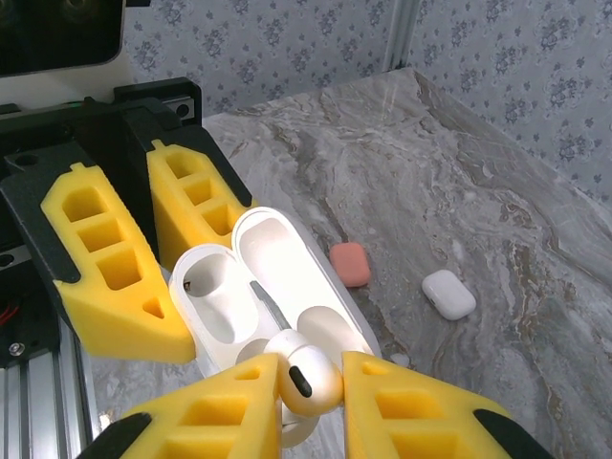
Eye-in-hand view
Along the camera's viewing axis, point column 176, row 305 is 99 millimeters out.
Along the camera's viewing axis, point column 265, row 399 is 68 millimeters out.
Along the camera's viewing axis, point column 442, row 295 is 424 millimeters out.
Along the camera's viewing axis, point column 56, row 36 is 120 millimeters out.
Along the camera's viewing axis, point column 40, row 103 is 131 millimeters out.
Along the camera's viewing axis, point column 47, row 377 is 373 millimeters out.
